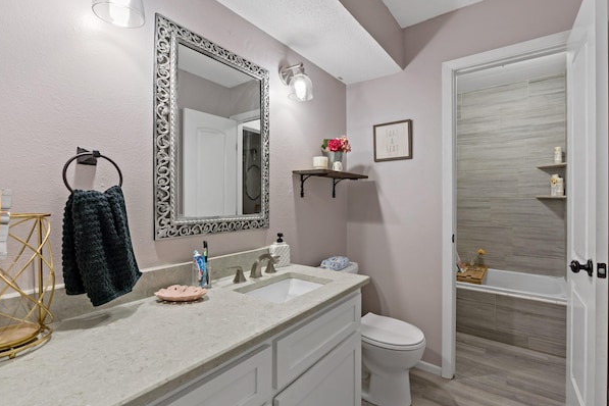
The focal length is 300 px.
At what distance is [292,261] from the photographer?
2038 mm

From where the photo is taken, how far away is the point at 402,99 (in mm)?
2331

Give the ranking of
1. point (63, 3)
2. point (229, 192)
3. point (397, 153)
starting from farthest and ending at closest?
point (397, 153), point (229, 192), point (63, 3)

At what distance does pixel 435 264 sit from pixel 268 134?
150cm

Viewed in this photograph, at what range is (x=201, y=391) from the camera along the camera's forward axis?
0.76m

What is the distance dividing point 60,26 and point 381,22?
69.4 inches

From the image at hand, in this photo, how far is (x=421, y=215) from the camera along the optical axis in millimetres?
2256

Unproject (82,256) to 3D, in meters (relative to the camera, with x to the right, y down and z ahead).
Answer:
(-0.67, 0.16, 0.91)

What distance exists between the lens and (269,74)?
1.82 m

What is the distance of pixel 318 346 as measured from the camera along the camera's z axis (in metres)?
1.21

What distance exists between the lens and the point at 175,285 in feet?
4.23

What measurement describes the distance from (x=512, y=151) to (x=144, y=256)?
12.0ft

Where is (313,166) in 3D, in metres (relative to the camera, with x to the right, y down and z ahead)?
(0.06, -0.25, 2.08)

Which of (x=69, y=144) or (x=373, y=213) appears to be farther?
(x=373, y=213)

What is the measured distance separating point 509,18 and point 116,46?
7.45 feet

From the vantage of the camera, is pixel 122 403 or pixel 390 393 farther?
pixel 390 393

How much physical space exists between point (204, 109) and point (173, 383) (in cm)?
117

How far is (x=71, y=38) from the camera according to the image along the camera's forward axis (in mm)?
1023

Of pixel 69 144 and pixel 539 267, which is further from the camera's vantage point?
pixel 539 267

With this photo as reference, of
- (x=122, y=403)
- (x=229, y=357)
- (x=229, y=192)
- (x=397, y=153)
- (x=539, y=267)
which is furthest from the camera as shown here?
(x=539, y=267)

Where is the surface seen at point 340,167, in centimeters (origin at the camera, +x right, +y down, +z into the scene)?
(25, -25, 215)

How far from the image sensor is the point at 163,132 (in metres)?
1.28

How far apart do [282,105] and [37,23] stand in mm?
1190
